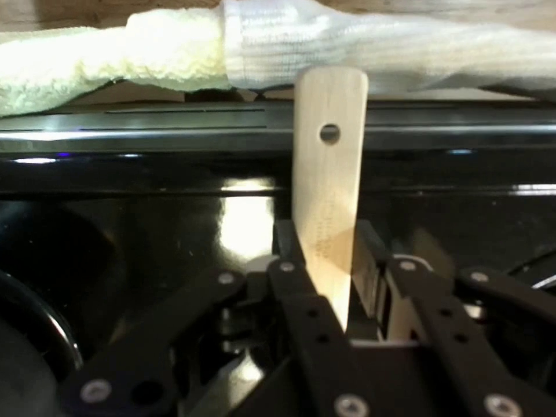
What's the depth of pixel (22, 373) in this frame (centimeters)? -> 22.6 centimeters
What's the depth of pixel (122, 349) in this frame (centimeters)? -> 8.9 centimeters
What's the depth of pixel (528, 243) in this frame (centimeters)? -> 27.3 centimeters
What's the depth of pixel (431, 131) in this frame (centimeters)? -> 27.5 centimeters
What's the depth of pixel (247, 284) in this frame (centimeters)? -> 12.7 centimeters
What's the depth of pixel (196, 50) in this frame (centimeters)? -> 27.7 centimeters
